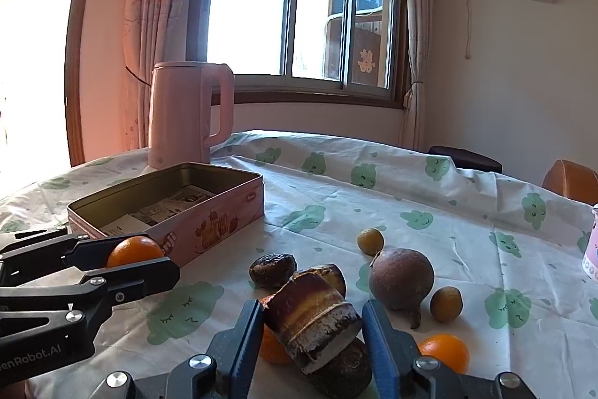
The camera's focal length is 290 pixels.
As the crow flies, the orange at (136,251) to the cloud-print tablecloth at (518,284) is 32.3 cm.
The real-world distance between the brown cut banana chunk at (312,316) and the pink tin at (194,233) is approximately 18.0 cm.
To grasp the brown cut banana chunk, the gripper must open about 3.0 cm.
